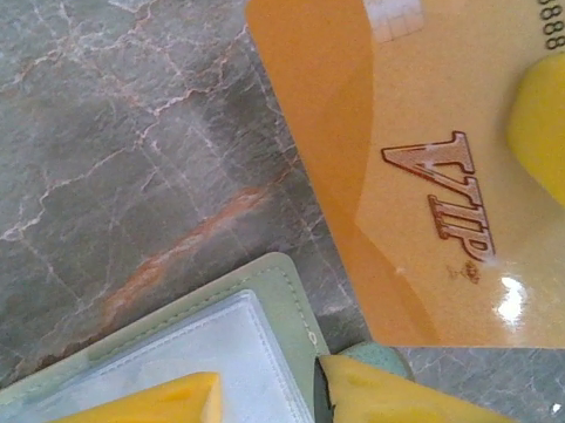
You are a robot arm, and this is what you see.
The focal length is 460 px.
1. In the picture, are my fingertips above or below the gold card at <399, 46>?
below
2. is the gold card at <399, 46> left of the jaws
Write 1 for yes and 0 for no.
0
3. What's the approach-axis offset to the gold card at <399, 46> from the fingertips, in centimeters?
1.4cm
